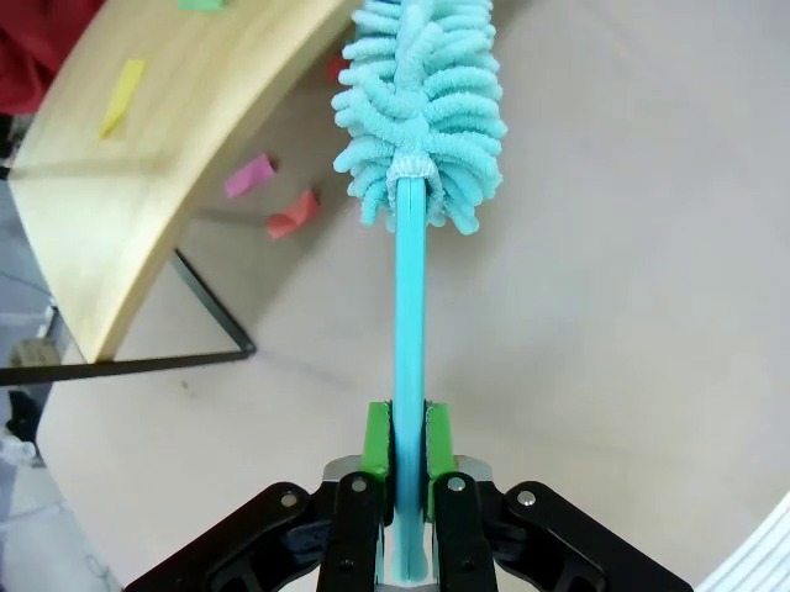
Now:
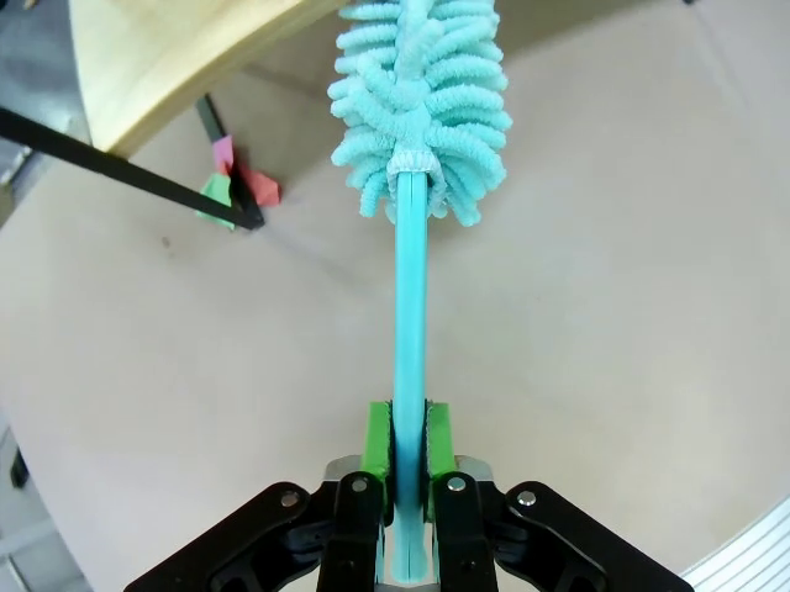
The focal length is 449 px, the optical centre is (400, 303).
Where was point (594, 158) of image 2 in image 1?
[519, 196]
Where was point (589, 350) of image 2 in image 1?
[567, 379]
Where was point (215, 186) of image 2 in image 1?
[208, 328]
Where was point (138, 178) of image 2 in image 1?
[131, 367]
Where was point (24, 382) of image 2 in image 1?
[106, 524]
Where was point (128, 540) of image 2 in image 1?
out of view
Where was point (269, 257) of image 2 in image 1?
[269, 376]
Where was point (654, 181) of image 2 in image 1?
[585, 195]
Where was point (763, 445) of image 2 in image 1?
[780, 406]
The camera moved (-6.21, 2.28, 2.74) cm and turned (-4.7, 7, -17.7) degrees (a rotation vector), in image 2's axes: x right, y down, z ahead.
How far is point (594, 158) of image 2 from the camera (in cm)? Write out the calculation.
Match in image 1: (519, 196)
Lens distortion: too large to triangulate
Depth by eye ≈ 27.3 cm
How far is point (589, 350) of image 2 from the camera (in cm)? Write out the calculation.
Match in image 1: (567, 379)
Lens distortion: too large to triangulate
Depth by eye ≈ 27.3 cm
